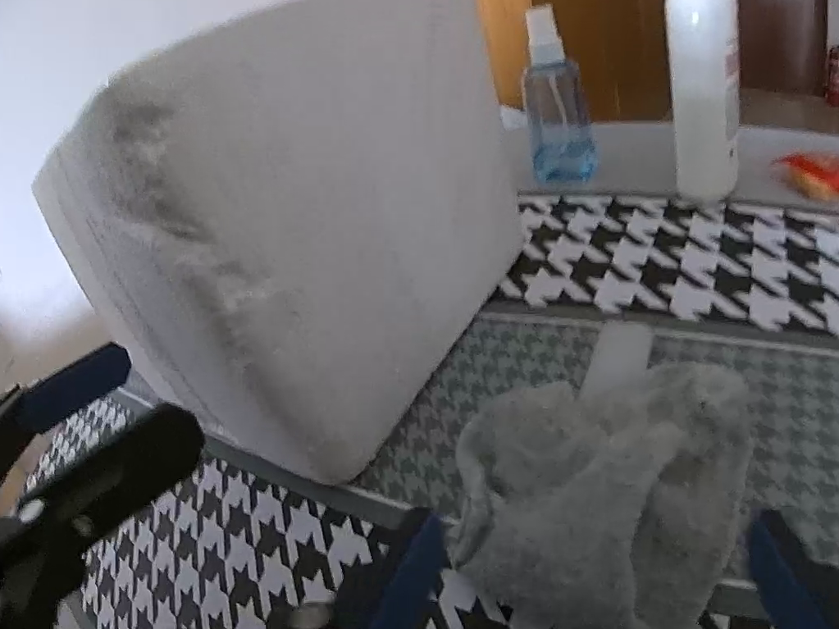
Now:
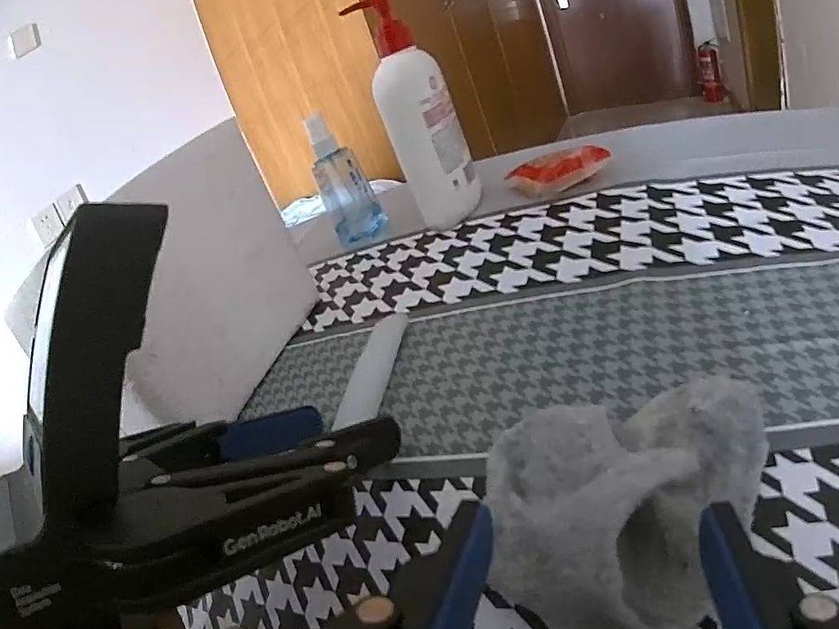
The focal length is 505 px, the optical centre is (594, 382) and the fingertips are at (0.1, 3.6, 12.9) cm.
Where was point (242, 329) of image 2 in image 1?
[435, 281]
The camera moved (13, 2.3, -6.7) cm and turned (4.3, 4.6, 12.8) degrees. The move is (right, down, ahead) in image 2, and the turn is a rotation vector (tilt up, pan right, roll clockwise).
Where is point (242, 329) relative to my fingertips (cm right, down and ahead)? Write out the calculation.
Same point in image 1: (435, 281)
Lens distortion: too large to triangulate
Depth ≈ 25.1 cm
Right of the camera ≈ -21.4 cm
Down from the camera ≈ -3.3 cm
Offset = (right, down, depth) - fingertips = (-21.4, -3.3, 25.1) - (0.1, 3.6, 12.9) = (-21.5, -6.9, 12.2) cm
Between the fingers? no
